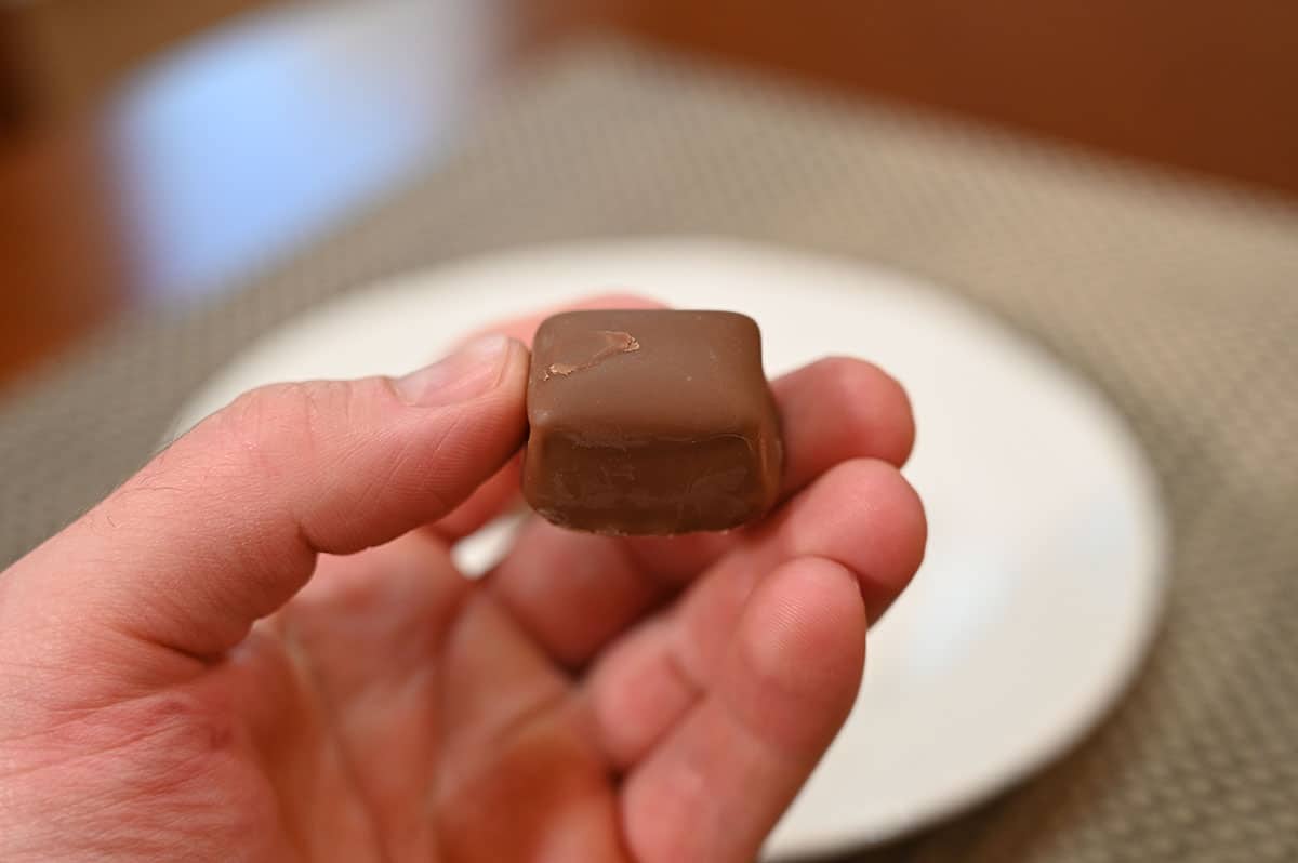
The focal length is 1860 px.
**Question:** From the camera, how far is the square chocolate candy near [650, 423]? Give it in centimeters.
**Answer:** 20.5 centimeters

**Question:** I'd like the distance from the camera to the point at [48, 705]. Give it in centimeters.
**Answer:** 20.0 centimeters

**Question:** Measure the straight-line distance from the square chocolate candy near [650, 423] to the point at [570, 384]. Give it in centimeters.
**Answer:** 1.0 centimeters

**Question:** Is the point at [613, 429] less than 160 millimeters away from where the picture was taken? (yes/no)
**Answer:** no

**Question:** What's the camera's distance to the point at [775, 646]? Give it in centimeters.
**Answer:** 20.8 centimeters

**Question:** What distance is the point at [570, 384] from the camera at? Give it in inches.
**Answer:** 8.1 inches

